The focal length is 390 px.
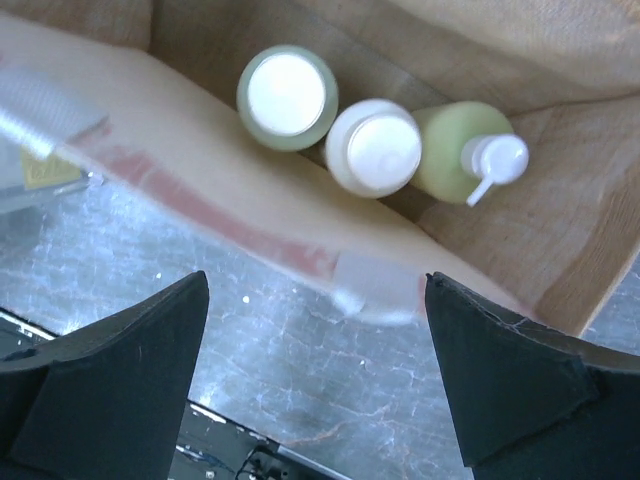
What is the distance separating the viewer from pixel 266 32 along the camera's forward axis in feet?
1.187

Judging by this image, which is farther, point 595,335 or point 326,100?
point 595,335

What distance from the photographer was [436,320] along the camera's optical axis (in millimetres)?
135

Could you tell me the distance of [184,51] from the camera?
0.364 m

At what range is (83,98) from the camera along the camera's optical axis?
17.7 centimetres

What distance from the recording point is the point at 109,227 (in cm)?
40.8

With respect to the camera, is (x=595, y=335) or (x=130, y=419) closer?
(x=130, y=419)

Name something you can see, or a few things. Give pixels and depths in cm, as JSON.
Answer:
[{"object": "pump bottle", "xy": [470, 160], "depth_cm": 25.3}]

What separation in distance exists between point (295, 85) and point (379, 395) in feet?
1.267

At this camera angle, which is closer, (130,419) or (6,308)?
(130,419)

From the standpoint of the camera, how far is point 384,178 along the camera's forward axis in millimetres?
251

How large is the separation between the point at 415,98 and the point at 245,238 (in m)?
0.287

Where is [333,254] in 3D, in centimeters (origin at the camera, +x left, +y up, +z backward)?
(-0.6, -0.6, -18.3)

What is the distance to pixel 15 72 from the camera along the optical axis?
15.9cm

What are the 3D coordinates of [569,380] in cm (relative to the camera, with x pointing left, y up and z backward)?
(-4.2, -2.3, -6.4)

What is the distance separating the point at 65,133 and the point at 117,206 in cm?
27.4

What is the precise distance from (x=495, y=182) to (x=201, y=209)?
0.597ft

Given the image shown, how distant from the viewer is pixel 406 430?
49.6cm
